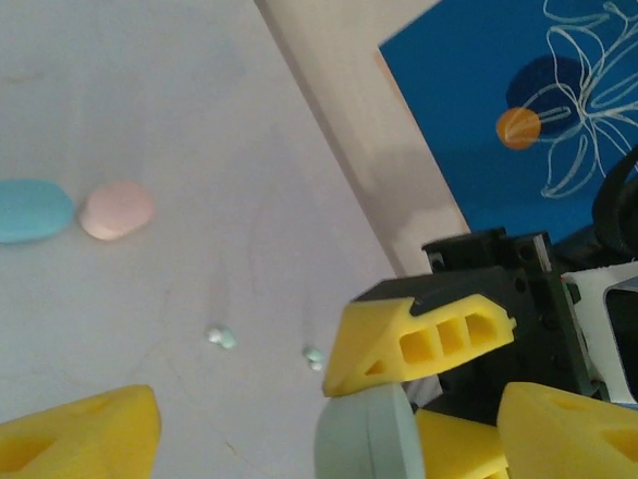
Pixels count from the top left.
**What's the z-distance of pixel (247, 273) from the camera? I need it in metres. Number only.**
0.463

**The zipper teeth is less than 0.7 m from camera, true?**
no zipper teeth visible

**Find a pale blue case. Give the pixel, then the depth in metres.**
(22, 209), 0.290 m

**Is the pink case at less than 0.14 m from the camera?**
no

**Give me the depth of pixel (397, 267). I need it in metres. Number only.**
0.795

